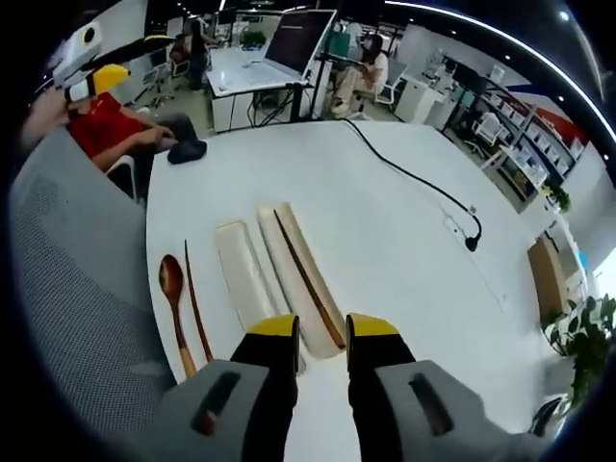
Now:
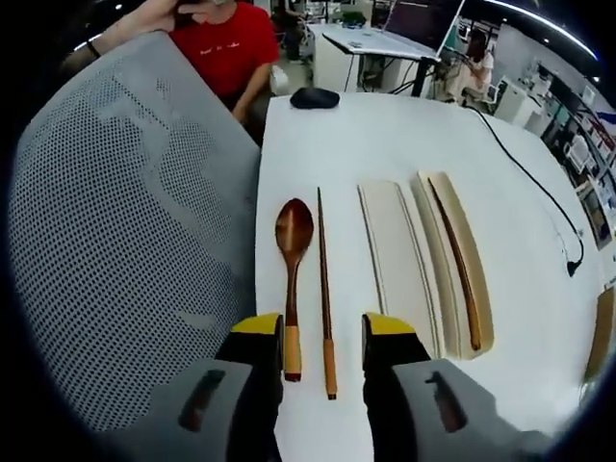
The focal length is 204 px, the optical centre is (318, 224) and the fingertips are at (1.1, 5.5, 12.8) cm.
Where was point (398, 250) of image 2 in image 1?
[247, 280]
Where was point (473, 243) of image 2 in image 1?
[313, 260]
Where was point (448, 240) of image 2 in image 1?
[293, 261]
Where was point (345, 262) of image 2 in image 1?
[208, 297]
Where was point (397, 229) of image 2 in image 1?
[244, 263]
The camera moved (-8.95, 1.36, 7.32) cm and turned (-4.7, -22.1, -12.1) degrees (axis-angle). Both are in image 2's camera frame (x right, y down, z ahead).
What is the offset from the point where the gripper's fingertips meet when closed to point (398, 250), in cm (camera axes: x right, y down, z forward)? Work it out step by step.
In image 1: (247, 280)
Lens distortion: too large to triangulate
Depth by eye ≈ 20.9 cm
Right of the camera ≈ 8.8 cm
Down from the camera ≈ 2.8 cm
Offset = (right, down, depth) - fingertips = (8.8, 2.8, 20.9) - (1.1, 5.5, 12.8) = (7.7, -2.7, 8.1) cm
Would the fingertips close on that exact spot? no
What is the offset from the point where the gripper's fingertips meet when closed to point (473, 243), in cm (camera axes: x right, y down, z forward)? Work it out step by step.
In image 1: (313, 260)
Lens distortion: too large to triangulate
Depth by eye ≈ 18.7 cm
Right of the camera ≈ 18.0 cm
Down from the camera ≈ 2.2 cm
Offset = (right, down, depth) - fingertips = (18.0, 2.2, 18.7) - (1.1, 5.5, 12.8) = (16.9, -3.3, 5.9) cm
Would the fingertips close on that exact spot? no
